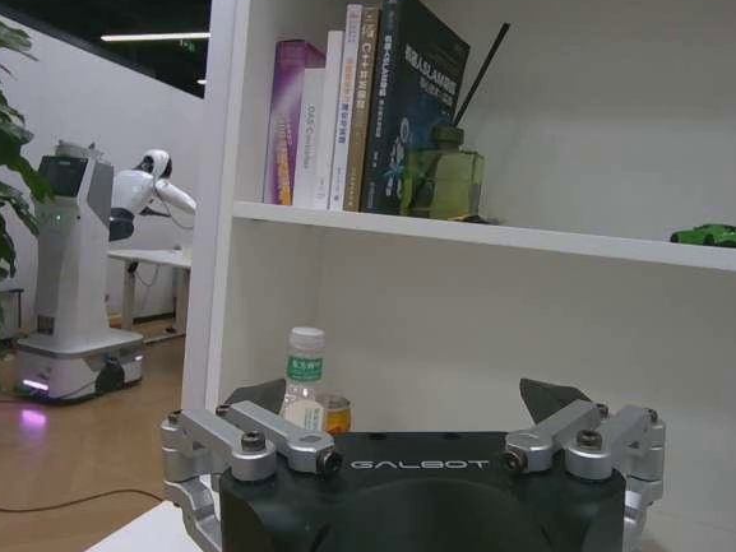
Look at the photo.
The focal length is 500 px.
As seen in the photo, which lies farther from the camera: pixel 98,324 or the books @ 365,102? Reply in plain English. Answer: Pixel 98,324 is the more distant one.
As seen in the photo, which lies farther from the camera: pixel 529,304 or the bottle @ 304,381? Reply in plain English. Answer: Pixel 529,304 is the more distant one.
As seen in the photo, which lies farther from the camera: pixel 704,117 or pixel 153,52? Reply in plain English. Answer: Pixel 153,52 is the more distant one.
As seen in the photo, which lies farther from the camera: pixel 135,392 or pixel 112,546? Reply in plain English. Answer: Pixel 135,392 is the more distant one.
I want to know how far pixel 115,105 is from the camera. I need it in centimetres. Reply in plain English. Answer: Roughly 413.4 centimetres from the viewpoint.
What's the distance between the bottle @ 304,381 and the books @ 365,102 in centimetres? Reply in plain English. Answer: Around 33.1 centimetres.
